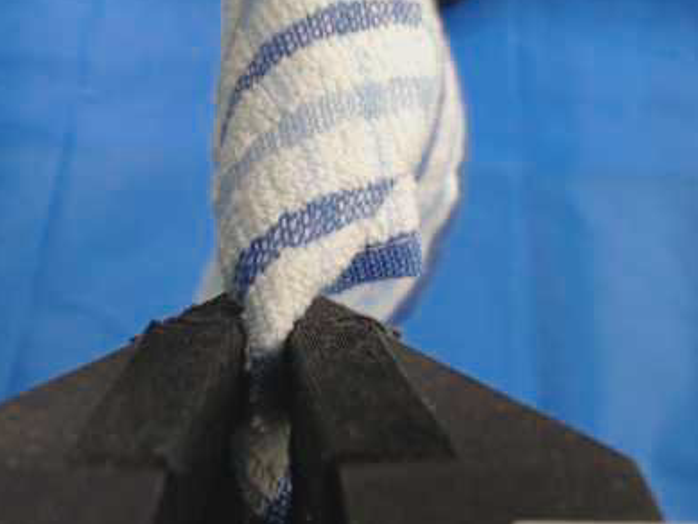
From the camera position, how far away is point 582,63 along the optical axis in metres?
0.715

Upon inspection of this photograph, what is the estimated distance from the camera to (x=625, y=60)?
0.716 meters

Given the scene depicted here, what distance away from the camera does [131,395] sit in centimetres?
10.9

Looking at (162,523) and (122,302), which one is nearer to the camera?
(162,523)

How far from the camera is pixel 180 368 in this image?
0.382 ft

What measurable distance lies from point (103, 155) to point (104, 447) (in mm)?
590

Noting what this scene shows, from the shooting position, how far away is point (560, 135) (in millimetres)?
688

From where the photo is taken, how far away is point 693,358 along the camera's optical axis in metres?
0.627

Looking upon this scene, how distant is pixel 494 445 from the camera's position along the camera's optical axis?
97 mm

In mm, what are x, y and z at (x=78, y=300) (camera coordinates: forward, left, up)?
(623, 150, -21)

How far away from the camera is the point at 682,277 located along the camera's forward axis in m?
0.651

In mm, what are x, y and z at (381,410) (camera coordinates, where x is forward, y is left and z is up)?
(105, -3, -14)

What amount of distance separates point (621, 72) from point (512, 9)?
0.079 meters

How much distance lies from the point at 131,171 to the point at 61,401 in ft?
1.869

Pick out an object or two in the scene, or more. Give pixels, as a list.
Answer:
- twisted cloth [325,81]

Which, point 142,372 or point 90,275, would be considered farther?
point 90,275

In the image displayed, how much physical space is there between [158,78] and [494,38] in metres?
0.210
